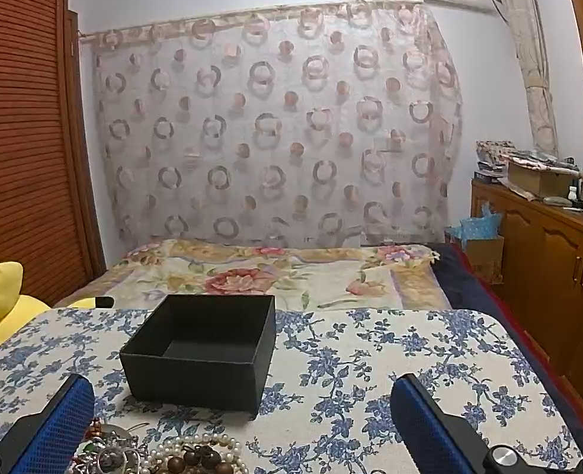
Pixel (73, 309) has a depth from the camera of 0.495 m.
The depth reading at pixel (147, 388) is 0.299 m.
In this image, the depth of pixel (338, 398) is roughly 0.311 m.
